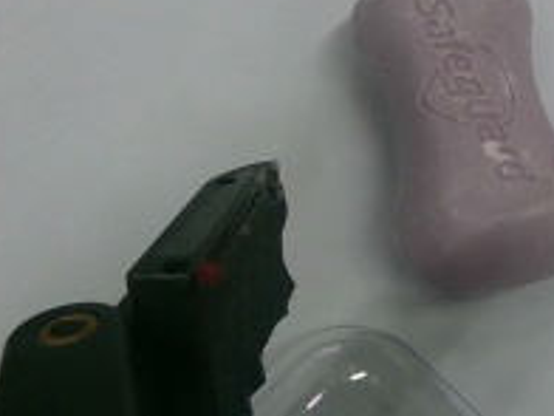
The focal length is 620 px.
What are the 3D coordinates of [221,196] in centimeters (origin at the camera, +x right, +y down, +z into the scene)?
(-0.8, -0.2, 9.3)

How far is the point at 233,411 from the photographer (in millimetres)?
81

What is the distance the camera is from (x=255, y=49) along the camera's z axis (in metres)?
0.199

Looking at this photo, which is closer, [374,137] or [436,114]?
[436,114]

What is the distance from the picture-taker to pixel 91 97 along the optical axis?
204 millimetres

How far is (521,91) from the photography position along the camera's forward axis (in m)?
0.147

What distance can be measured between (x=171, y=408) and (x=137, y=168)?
0.124 m

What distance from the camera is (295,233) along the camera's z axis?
0.178m

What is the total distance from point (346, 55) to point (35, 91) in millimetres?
97

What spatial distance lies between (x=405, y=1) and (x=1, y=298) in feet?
0.455

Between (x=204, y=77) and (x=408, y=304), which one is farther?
(x=204, y=77)

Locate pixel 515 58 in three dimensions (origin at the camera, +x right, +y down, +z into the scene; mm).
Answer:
(62, -39, 150)

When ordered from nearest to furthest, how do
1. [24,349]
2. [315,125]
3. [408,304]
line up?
[24,349] → [408,304] → [315,125]

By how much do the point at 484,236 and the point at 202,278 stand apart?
0.084 meters

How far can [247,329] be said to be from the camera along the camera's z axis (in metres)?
0.088

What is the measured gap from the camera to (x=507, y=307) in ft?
0.524

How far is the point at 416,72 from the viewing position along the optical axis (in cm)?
15.3

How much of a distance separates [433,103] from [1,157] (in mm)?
132

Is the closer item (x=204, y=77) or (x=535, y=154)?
(x=535, y=154)

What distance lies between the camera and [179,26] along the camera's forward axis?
20.6 centimetres

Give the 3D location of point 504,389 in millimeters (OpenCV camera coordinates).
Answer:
(59, 48, 154)

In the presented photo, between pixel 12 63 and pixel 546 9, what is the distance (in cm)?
17.2

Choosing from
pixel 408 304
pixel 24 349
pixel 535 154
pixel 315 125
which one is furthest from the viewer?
pixel 315 125
